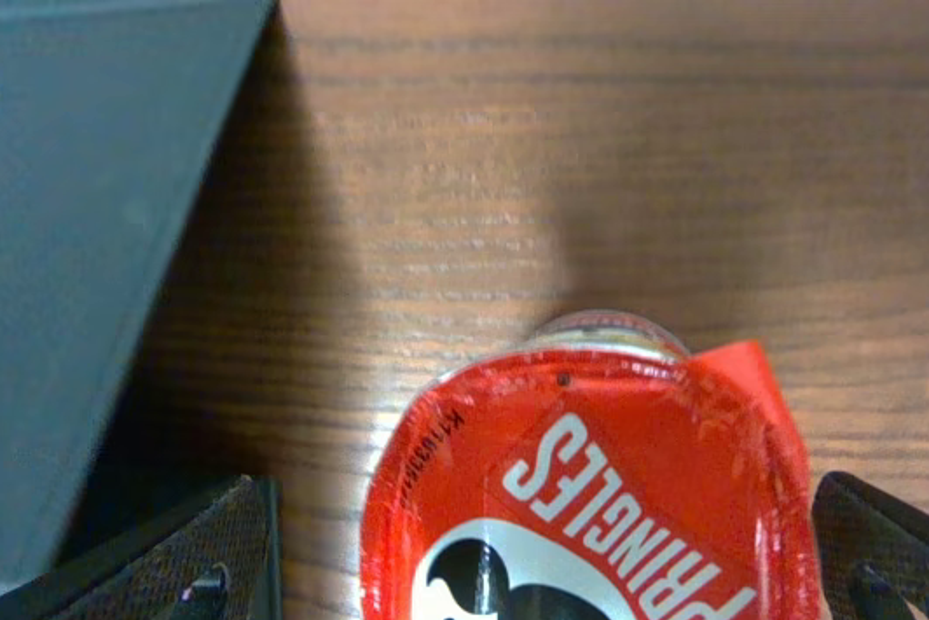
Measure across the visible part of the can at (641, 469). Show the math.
Actual span ≈ 6.3 cm
Endpoints: (378, 469), (807, 469)
Span in the image = 807 − 378 = 429 px
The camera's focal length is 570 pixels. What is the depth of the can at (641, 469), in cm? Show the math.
Distance from the camera = focal length × actual span / span in the image = 570 × 6.3 / 429 = 8.4 cm
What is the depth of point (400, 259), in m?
0.188
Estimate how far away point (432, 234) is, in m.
0.186
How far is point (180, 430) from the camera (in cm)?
20.5
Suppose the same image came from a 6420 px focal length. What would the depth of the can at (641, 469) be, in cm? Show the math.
Distance from the camera = focal length × actual span / span in the image = 6420 × 6.3 / 429 = 94.3 cm
